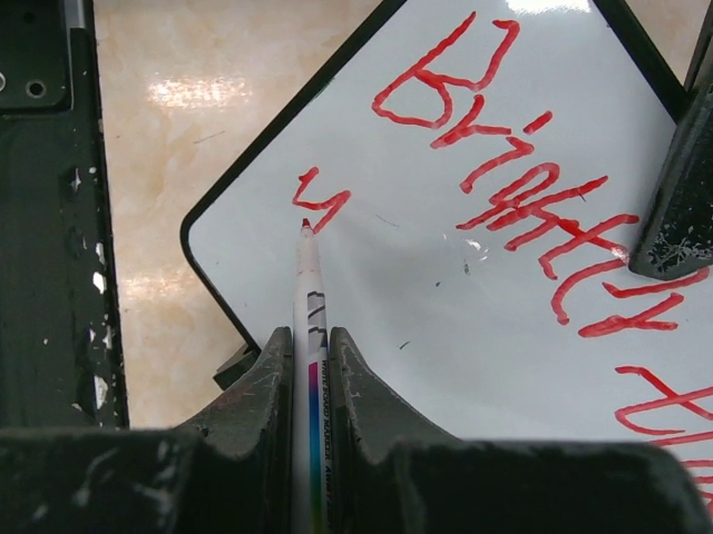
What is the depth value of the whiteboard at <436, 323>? 0.198 meters
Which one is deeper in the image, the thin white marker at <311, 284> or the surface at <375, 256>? The surface at <375, 256>
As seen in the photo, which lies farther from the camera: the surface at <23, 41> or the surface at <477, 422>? The surface at <23, 41>
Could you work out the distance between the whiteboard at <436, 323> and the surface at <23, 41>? 0.267 meters
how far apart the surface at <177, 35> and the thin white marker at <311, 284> 0.217 meters
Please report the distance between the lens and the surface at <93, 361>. 0.258 meters
